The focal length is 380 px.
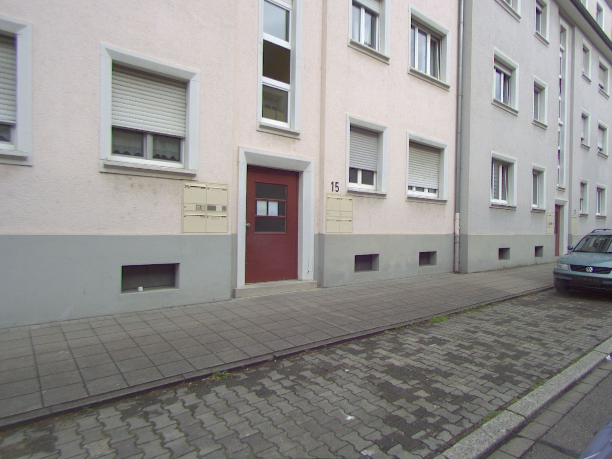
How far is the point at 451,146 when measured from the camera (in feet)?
34.9

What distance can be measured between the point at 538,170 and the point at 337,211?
10314 millimetres

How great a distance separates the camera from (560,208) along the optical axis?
52.4 ft

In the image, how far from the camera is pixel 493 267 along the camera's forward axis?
1139cm

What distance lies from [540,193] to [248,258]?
12433 millimetres

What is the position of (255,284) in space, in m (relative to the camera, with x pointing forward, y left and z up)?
(7.04, 0.93, -0.96)

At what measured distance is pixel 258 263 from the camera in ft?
23.7

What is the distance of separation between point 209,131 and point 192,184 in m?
0.90

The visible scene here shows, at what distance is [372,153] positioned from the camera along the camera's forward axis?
8885mm

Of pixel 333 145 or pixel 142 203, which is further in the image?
pixel 333 145

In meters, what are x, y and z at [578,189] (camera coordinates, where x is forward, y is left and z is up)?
(16.24, -11.98, 1.67)

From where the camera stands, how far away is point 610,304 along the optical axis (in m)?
7.32

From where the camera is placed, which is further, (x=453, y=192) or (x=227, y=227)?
(x=453, y=192)

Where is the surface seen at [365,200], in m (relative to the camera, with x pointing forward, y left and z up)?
(8.50, -1.34, 0.63)

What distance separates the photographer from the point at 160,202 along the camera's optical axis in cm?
577

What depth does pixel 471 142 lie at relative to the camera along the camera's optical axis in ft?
34.7

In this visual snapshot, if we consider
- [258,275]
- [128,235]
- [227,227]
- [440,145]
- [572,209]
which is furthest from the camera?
[572,209]

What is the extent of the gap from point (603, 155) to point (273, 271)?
19758 mm

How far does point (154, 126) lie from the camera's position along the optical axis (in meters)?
5.84

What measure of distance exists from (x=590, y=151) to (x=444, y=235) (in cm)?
1232

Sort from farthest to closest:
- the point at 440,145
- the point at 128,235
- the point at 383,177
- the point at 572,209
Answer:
the point at 572,209 > the point at 440,145 > the point at 383,177 > the point at 128,235

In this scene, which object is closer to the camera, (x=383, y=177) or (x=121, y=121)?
(x=121, y=121)

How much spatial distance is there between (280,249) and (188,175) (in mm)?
2309
